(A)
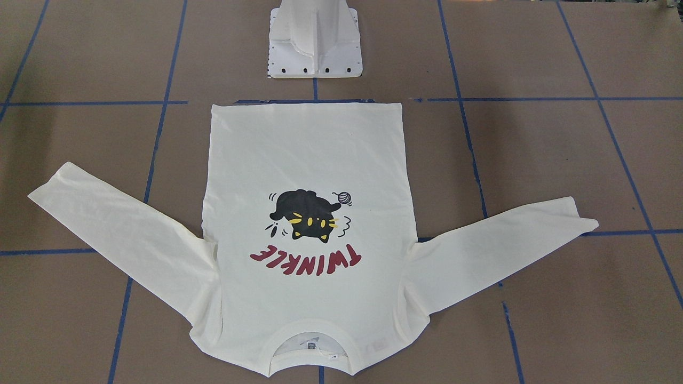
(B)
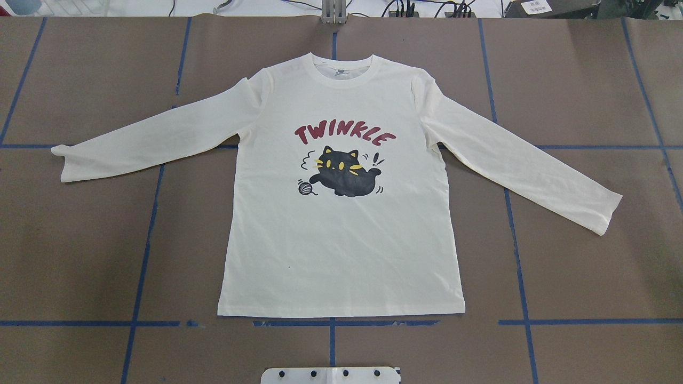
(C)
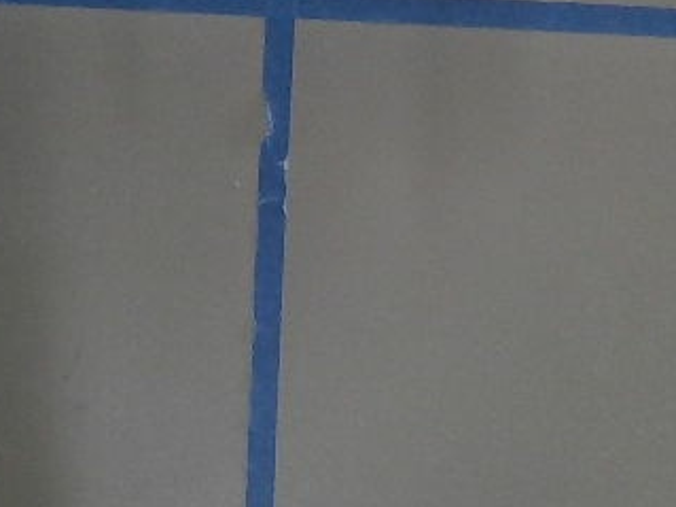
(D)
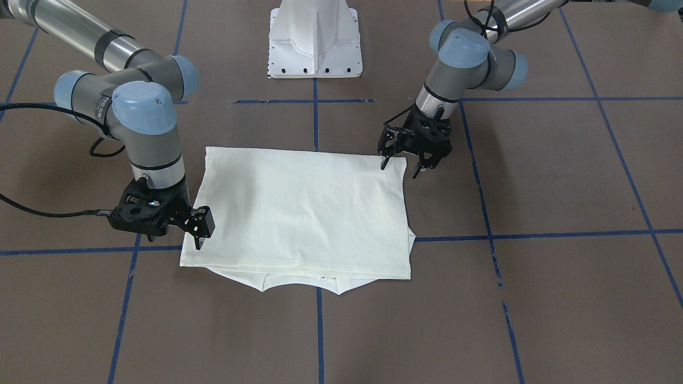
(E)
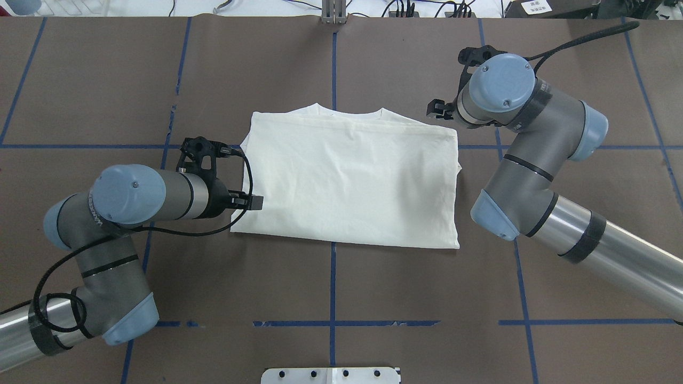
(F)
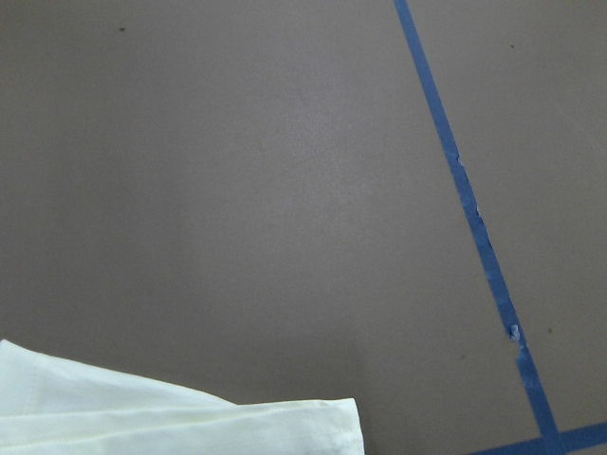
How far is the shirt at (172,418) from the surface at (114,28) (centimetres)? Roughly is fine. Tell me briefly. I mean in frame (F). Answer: ~28 cm
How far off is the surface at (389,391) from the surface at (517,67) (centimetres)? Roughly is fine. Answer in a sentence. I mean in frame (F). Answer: My estimate is 25 cm.
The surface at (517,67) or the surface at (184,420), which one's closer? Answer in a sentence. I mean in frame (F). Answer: Pretty sure it's the surface at (184,420).
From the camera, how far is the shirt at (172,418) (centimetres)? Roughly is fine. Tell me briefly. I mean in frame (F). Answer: Looks like 22 cm.
